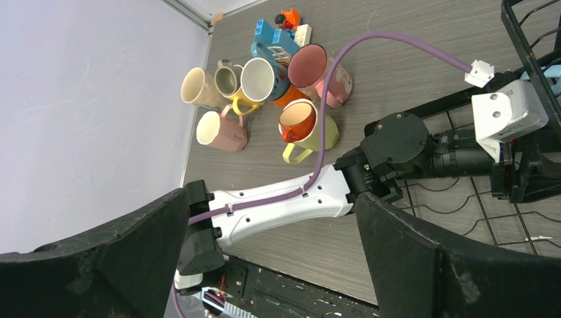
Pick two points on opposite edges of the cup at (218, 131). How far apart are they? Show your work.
True span ≈ 11.5 cm
Edges: (197, 139), (242, 124)
Span in pixels = √((242 − 197)² + (139 − 124)²) = 47 px
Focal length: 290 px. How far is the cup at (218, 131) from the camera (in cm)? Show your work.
Distance from the camera = focal length × true span ÷ span in pixels = 290 × 11.5 ÷ 47 = 71.0 cm
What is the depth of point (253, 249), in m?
0.667
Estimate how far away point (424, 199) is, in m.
0.451
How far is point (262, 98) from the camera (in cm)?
55.0
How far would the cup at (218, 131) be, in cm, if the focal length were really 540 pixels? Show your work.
Distance from the camera = focal length × true span ÷ span in pixels = 540 × 11.5 ÷ 47 = 132.1 cm
